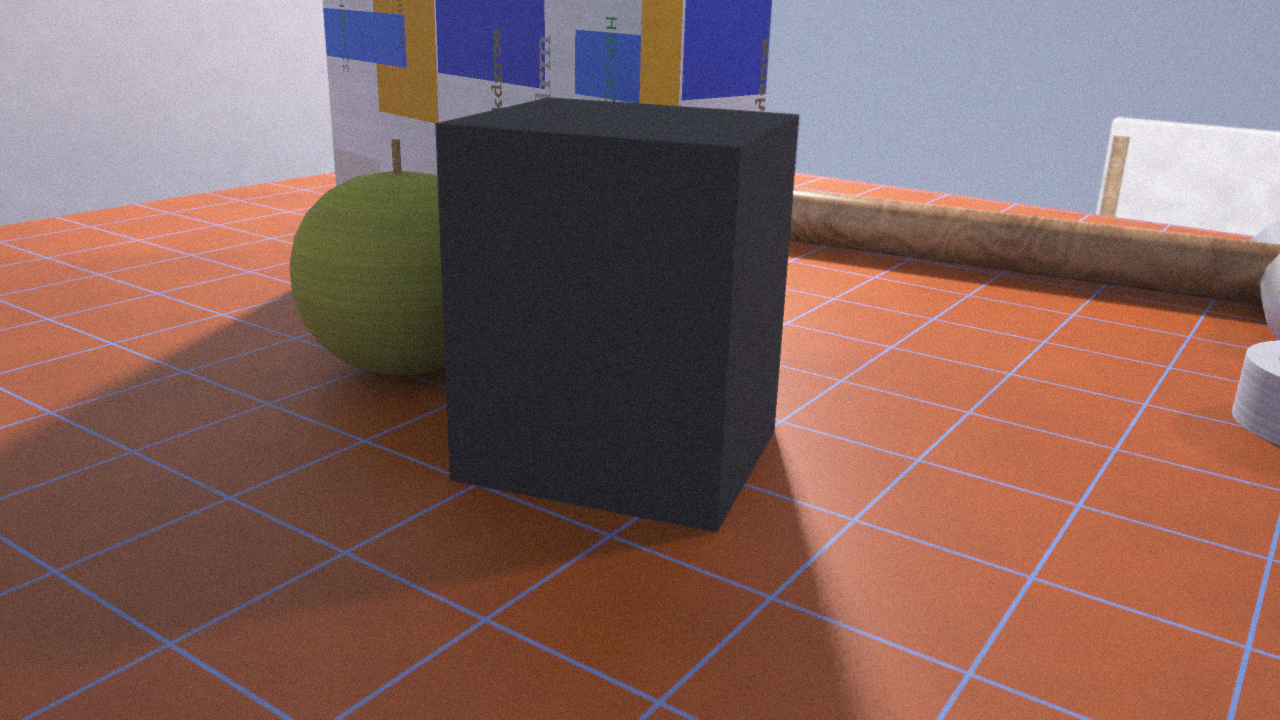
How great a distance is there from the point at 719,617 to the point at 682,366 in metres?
0.054

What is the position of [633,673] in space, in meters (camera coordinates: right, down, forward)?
(-0.001, 0.057, 0.188)

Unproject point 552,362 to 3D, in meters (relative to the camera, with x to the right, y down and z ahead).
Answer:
(-0.020, 0.001, 0.237)

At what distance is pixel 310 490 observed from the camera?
0.251 metres

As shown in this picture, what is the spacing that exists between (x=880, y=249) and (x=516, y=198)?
0.285 meters

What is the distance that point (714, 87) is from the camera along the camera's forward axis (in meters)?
0.306

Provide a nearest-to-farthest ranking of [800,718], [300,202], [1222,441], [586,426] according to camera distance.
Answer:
[800,718] → [586,426] → [1222,441] → [300,202]

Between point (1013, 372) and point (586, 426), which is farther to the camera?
point (1013, 372)

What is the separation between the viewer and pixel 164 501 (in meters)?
0.244

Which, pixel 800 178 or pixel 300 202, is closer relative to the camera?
pixel 300 202

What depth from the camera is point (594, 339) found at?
232mm

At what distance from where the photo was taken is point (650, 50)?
285 mm

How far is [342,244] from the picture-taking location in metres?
0.290

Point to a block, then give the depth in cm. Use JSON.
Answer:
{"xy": [614, 300], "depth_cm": 22.7}

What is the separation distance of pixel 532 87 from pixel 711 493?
0.499 feet

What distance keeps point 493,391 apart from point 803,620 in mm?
89

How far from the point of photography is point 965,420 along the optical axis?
30.2 cm

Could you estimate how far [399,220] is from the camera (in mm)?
292
